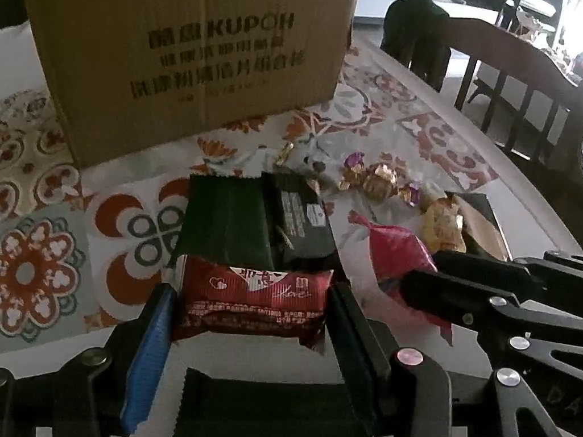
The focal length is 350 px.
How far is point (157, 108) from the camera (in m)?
0.232
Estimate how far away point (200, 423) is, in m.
0.133
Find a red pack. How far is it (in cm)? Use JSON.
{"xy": [221, 299], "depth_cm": 11.3}
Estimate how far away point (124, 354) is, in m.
0.081
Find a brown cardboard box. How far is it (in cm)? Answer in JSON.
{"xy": [168, 32], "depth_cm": 19.1}
